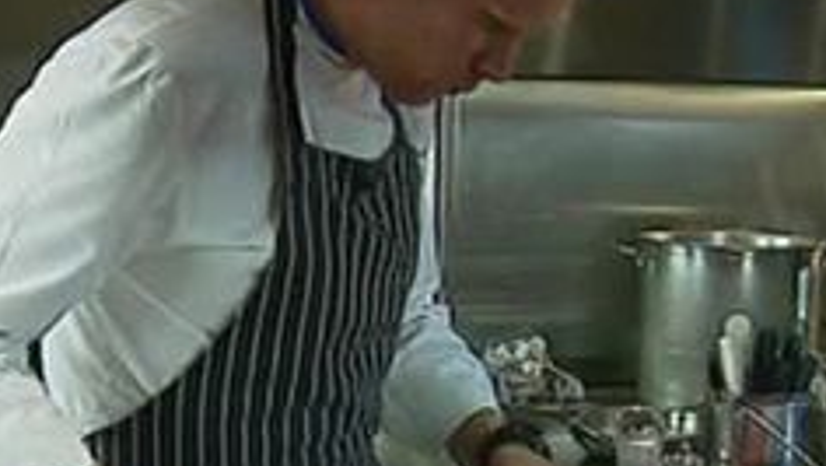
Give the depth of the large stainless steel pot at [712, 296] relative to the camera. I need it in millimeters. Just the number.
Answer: 3290
